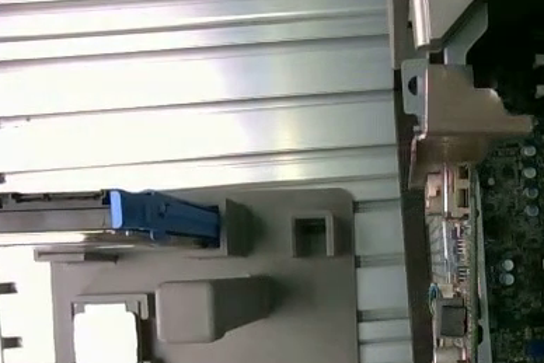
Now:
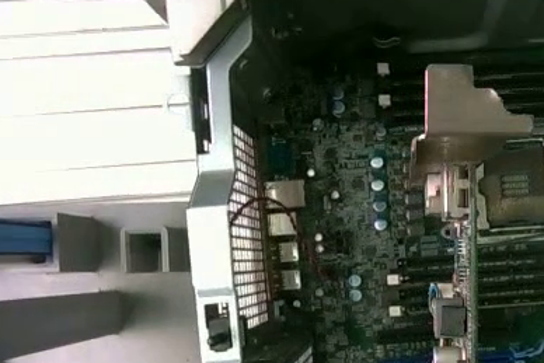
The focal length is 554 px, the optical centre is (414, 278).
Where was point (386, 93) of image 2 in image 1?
[543, 83]
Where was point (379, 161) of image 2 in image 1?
[532, 150]
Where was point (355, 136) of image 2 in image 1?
hidden
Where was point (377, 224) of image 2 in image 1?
[529, 211]
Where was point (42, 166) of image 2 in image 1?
[193, 154]
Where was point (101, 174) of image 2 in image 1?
[250, 162]
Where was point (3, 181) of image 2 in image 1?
[154, 169]
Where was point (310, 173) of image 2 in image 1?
hidden
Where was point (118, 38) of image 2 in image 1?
[269, 30]
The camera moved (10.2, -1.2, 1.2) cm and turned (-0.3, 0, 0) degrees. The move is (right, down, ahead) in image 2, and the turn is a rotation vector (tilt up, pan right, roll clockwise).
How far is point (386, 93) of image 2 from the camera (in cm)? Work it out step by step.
Match in image 1: (543, 83)
Lens distortion: small
With the camera's turn undone = (543, 83) rotated by (0.3, 0, 0) degrees = (543, 80)
Disparity in x = 543 - 386 = 157 px
Pixels from centre = 543 - 414 = 129 px
Depth = (focal length * move right - pixels from centre * move ahead) / disparity = (554 * 10.2 - 129 * 1.2) / 157 = (5650.8 - 154.8) / 157 = 5496 / 157 = 35.0 cm
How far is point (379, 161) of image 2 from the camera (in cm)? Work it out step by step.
Match in image 1: (532, 150)
Lens distortion: small
With the camera's turn undone = (532, 150) rotated by (0.3, 0, 0) degrees = (532, 147)
Disparity in x = 532 - 379 = 153 px
Pixels from centre = 532 - 414 = 118 px
Depth = (focal length * move right - pixels from centre * move ahead) / disparity = (554 * 10.2 - 118 * 1.2) / 153 = (5650.8 - 141.6) / 153 = 5509.2 / 153 = 36.0 cm
